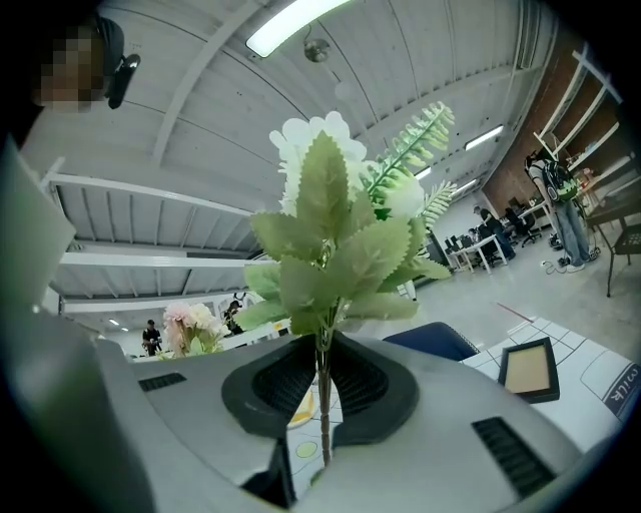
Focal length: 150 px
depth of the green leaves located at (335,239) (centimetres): 9
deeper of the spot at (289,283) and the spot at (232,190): spot at (232,190)
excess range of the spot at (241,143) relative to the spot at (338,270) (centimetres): 127
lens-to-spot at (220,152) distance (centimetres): 133
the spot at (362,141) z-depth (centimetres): 176
